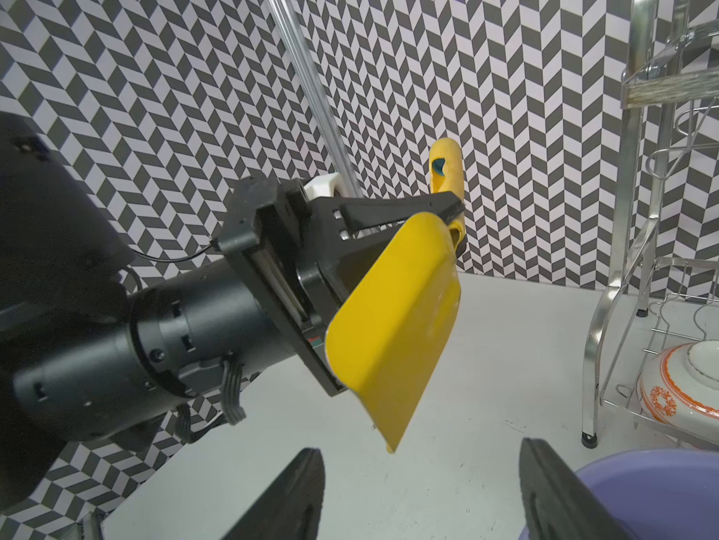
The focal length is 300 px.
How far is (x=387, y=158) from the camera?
0.665m

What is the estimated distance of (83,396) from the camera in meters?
0.139

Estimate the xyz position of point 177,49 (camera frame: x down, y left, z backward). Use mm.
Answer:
(-333, 289, -558)

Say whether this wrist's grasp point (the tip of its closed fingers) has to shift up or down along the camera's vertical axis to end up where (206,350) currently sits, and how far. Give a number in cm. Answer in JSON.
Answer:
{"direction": "up", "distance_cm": 2.2}

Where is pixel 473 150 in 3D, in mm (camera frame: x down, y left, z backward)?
(-196, -206, -516)

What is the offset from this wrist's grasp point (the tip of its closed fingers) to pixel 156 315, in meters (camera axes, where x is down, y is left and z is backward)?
(-0.036, 0.099, -0.048)

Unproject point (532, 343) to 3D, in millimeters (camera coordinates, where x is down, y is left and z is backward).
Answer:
(109, -277, -439)

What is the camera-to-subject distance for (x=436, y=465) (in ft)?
1.172

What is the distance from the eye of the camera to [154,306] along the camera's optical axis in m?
0.143

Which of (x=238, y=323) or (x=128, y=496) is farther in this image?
(x=128, y=496)

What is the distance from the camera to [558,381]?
1.222 feet

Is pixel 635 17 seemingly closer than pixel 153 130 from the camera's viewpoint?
Yes

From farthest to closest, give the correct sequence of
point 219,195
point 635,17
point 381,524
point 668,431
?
point 219,195
point 381,524
point 668,431
point 635,17

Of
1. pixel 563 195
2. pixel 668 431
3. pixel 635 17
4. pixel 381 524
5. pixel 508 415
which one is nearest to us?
pixel 635 17

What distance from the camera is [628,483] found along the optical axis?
0.475ft

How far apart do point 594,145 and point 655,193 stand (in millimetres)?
104

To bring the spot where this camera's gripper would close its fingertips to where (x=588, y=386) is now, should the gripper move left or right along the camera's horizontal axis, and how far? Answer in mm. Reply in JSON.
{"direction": "right", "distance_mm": 211}

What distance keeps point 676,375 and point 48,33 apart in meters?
0.823

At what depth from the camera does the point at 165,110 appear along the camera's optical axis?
1.822 ft

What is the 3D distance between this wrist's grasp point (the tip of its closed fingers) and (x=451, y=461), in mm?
326

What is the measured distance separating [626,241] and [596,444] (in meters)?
0.212

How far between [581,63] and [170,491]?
32.56 inches

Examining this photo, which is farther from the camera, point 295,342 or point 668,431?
point 668,431

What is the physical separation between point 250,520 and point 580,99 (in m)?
0.521

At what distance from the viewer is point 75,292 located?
0.129 m

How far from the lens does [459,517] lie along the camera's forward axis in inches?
11.96

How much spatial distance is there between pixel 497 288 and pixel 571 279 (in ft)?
0.435
